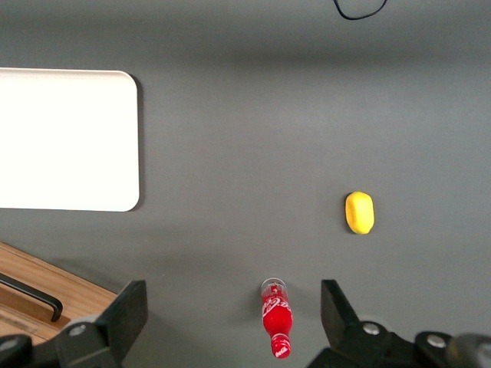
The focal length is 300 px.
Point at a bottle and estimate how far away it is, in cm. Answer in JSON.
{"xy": [276, 323], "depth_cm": 46.7}
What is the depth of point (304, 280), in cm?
61.2
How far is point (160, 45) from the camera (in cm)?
55.2
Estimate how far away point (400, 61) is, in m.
0.561
